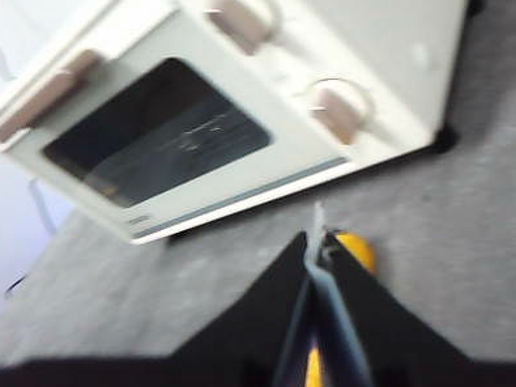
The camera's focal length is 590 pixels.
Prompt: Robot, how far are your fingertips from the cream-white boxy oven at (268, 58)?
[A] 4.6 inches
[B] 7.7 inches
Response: B

